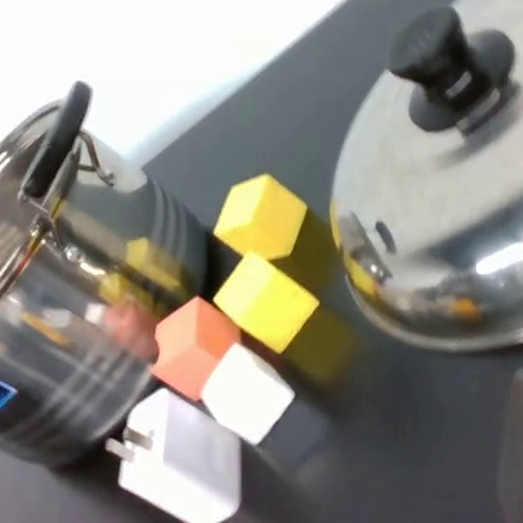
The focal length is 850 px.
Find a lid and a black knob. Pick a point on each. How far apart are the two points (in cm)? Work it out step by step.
Lid: at (505, 198), depth ~ 30.7 cm
Black knob: at (454, 69), depth ~ 33.6 cm
Difference in the image plane ~ 5.2 cm
Depth difference = 33.6 - 30.7 = 2.9 cm
Total distance = sqrt(difference in the image plane**2 + depth difference**2) = sqrt(5.2**2 + 2.9**2) = 6.0 cm
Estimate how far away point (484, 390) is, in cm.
31.3
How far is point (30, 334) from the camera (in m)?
0.419
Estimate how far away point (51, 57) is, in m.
0.718
